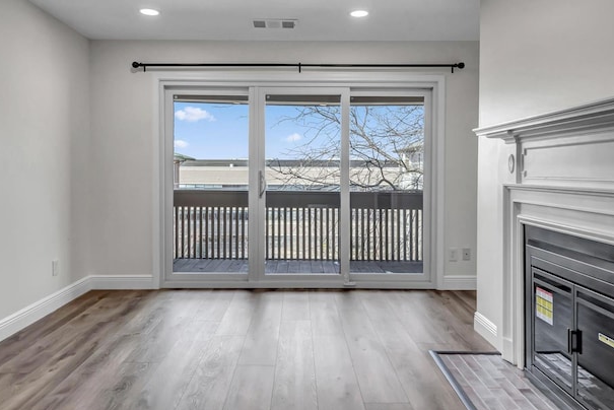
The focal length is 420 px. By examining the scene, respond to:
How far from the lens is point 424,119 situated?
4314 mm

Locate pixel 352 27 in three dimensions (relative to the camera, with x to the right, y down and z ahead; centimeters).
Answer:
(41, -159, 379)

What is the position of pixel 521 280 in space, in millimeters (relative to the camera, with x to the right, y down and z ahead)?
(1251, 441, 2494)

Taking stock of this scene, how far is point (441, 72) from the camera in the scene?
13.7 ft

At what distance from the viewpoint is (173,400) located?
2109 mm

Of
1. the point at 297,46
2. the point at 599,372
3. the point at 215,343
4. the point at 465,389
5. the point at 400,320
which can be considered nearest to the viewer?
the point at 599,372

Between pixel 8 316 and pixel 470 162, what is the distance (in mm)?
4124

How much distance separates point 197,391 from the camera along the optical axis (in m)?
2.20

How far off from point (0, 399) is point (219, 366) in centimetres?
108

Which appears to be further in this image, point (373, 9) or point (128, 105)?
point (128, 105)

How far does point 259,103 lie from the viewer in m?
4.26

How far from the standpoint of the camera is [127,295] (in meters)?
3.99

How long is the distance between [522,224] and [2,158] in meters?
3.43

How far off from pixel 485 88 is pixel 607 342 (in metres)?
1.83

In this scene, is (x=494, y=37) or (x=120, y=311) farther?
(x=120, y=311)

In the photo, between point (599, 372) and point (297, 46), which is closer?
point (599, 372)

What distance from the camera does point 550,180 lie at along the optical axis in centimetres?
217

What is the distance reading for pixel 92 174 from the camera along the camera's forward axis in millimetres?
4183

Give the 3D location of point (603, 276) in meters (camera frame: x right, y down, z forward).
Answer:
(1.27, 0.31, 1.83)

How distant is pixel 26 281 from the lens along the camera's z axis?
322 centimetres

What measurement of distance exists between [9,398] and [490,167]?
308 centimetres

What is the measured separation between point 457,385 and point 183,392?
1435 mm

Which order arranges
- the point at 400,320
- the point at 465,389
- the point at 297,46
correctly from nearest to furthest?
the point at 465,389
the point at 400,320
the point at 297,46
